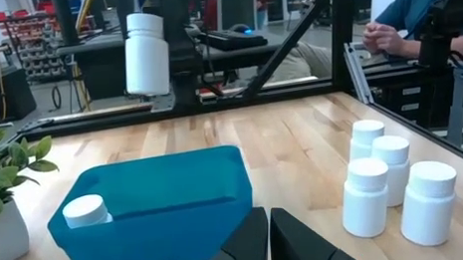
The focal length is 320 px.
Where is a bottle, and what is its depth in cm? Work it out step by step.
Position in the image: (365, 185)
Opposite edges: (363, 237), (366, 158)
Span in the image = √((366 - 363)² + (237 - 158)²) = 79 px
Actual span ≈ 7.9 cm
Distance = focal length · actual span / span in the image = 320 · 7.9 / 79 = 32.0 cm
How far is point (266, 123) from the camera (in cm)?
66.6
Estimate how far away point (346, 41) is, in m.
0.745
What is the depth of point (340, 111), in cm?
68.5
